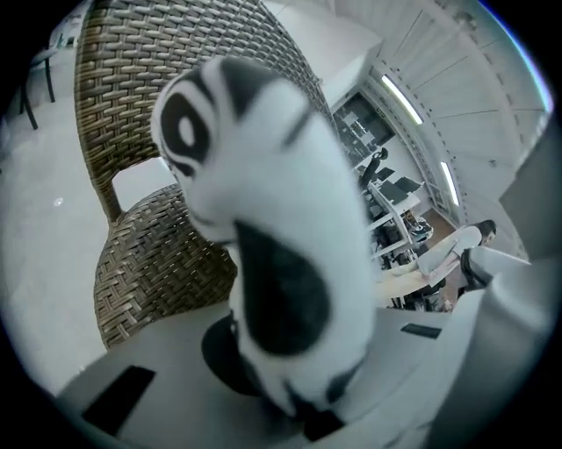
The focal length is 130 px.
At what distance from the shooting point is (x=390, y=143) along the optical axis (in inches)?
127.78

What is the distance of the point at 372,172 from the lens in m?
1.527

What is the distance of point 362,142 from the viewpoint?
368.5cm

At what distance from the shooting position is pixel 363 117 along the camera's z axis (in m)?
3.235

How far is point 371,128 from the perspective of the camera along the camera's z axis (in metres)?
3.330

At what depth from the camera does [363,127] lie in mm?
3425

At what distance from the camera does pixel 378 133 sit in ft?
10.907

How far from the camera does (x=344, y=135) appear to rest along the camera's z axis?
12.423 feet
